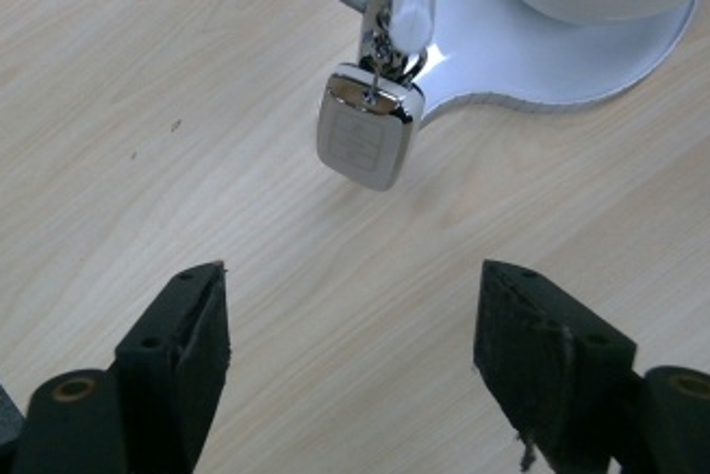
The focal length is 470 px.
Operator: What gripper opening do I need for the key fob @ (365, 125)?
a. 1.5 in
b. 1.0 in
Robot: a.
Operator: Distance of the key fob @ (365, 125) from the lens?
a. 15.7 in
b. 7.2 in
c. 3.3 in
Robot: b.
